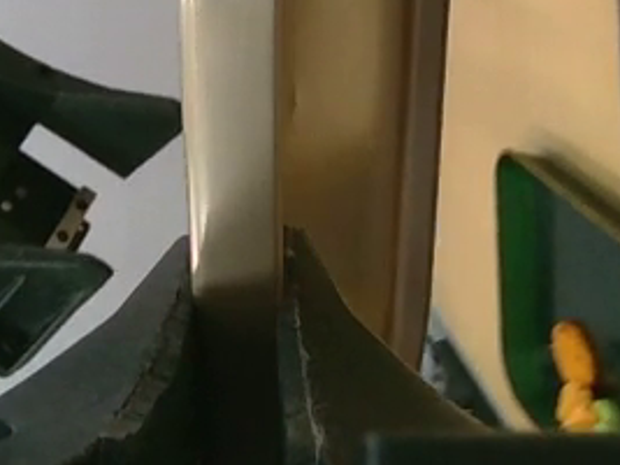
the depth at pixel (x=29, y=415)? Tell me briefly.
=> The camera is separated from pixel (x=29, y=415) by 3.0 in.
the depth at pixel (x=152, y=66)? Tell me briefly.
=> The camera is separated from pixel (x=152, y=66) by 33.6 in.
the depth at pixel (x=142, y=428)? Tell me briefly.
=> The camera is separated from pixel (x=142, y=428) by 2.9 in.
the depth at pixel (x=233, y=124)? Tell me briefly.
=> The camera is separated from pixel (x=233, y=124) by 4.5 in.
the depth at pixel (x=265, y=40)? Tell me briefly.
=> The camera is separated from pixel (x=265, y=40) by 4.2 in.
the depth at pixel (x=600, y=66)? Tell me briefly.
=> The camera is separated from pixel (x=600, y=66) by 18.2 in.
